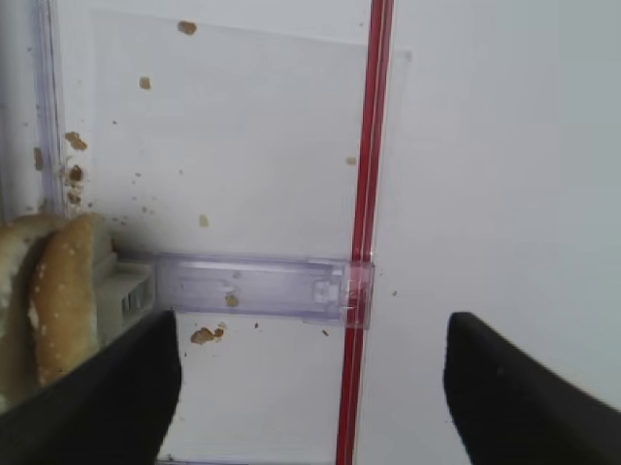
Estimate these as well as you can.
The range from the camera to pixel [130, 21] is 23.1 centimetres.
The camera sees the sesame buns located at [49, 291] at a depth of 18.1 centimetres.
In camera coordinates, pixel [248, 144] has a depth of 24.4 centimetres.
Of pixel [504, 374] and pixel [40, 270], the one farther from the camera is pixel [40, 270].
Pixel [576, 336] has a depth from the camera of 26.8 centimetres.
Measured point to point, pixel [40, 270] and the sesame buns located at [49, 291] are 1.1 centimetres apart.
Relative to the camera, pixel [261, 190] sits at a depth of 25.0 centimetres.
